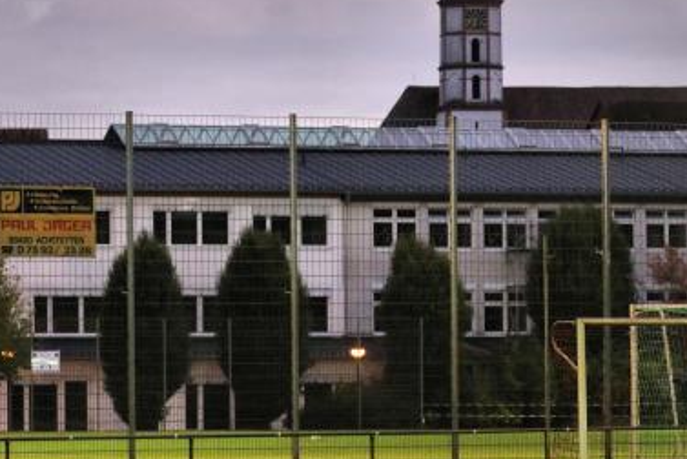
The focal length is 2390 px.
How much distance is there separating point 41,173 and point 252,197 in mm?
3386

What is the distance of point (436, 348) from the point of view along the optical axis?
3725 cm

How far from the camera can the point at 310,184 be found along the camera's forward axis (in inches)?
1527

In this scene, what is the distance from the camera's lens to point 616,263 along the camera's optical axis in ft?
126

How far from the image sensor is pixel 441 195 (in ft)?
128

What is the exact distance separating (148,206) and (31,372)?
3.16 meters

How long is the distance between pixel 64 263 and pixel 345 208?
4.52 m

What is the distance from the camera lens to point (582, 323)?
32669mm

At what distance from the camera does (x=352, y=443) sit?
119 ft

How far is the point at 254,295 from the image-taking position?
3666 centimetres

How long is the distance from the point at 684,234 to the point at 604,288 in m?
3.28

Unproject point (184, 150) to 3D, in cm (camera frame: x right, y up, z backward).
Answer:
(-270, 135, -4079)

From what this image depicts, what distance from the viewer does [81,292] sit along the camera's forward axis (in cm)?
3714

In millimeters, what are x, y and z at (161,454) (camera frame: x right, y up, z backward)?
(-2750, -3396, -36235)

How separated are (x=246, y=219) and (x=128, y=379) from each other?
338cm

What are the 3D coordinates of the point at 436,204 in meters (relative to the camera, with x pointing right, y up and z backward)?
(1.52, 0.40, -39.04)

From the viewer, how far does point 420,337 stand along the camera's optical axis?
3769 cm

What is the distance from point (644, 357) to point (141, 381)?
26.2 feet
